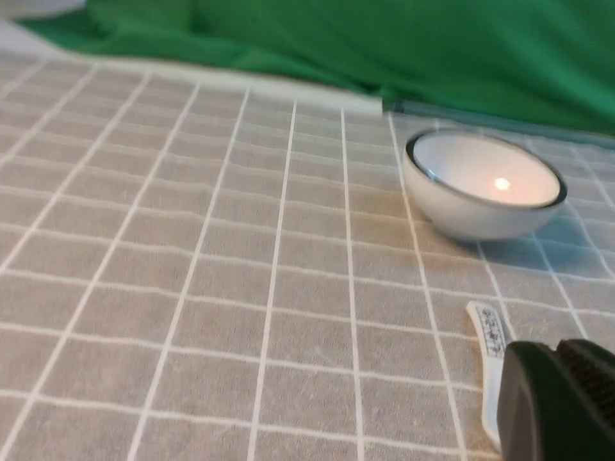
From this vantage point, how far off is the surface at <76, 344> (millimetres)? 292
quick q: the surface at <489, 223> under 150 mm from the cam? Answer yes or no. No
Taking 180 mm as the threshold, is the surface at <102, 392> beyond it from the camera? Answer yes or no. Yes
Does the surface at <92, 41> or the surface at <216, 281> sit farther from the camera? surface at <92, 41>
